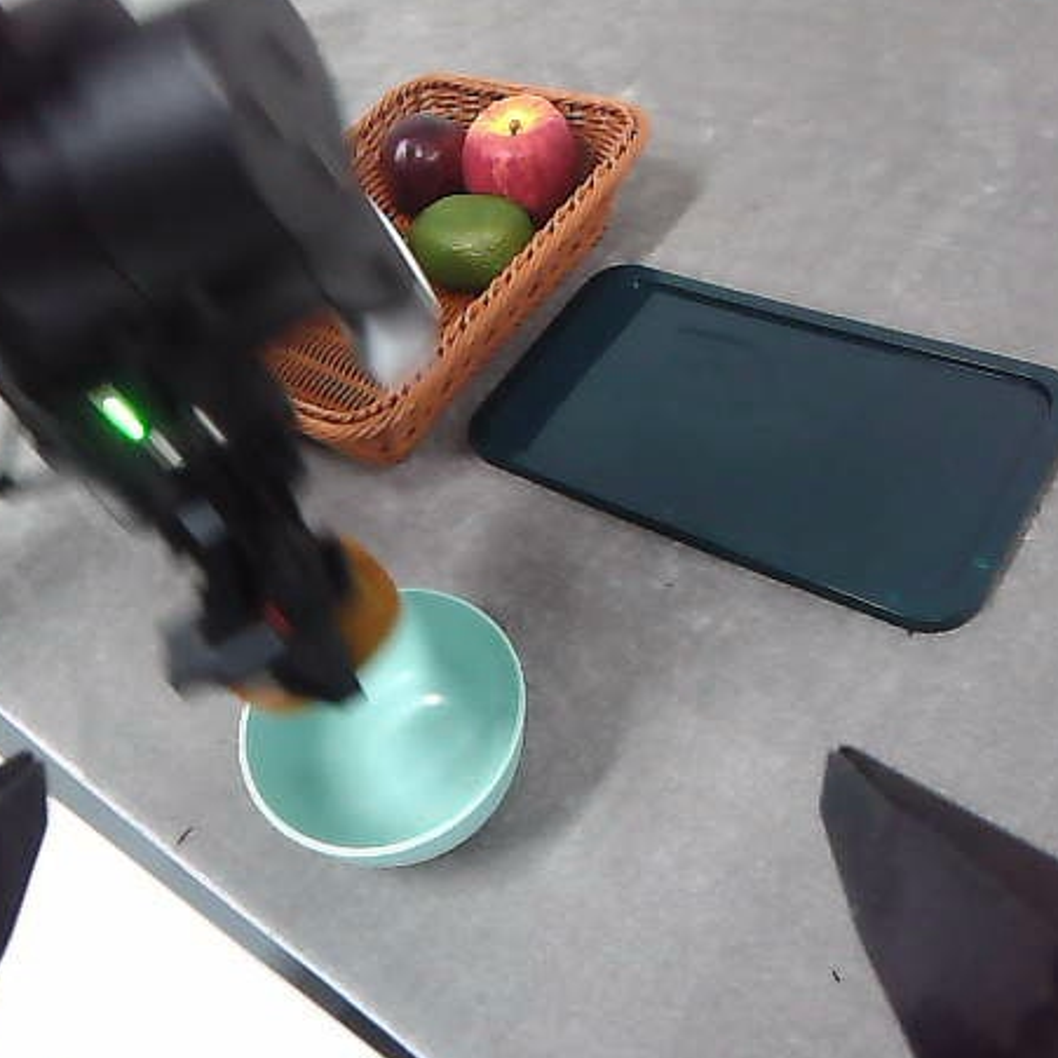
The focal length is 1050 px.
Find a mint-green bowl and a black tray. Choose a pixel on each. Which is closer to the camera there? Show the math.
Mint-green bowl: at (385, 777), depth ≈ 46.0 cm
Black tray: at (866, 463), depth ≈ 50.7 cm
Comparison: 46.0 < 50.7
Closer to the camera: mint-green bowl
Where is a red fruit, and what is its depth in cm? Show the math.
Location: (521, 156)
Edge pixels: (471, 130), (575, 173)
Size in the image = √((575 − 471)² + (173 − 130)²) = 113 px
True size ≈ 6.7 cm
Distance from the camera = focal length × true size / size in the image = 1050 × 6.7 / 113 = 62.3 cm
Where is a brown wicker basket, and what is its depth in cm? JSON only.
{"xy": [371, 421], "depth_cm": 52.3}
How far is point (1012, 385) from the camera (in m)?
0.514
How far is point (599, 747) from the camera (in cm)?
45.5
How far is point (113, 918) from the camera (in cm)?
45.9
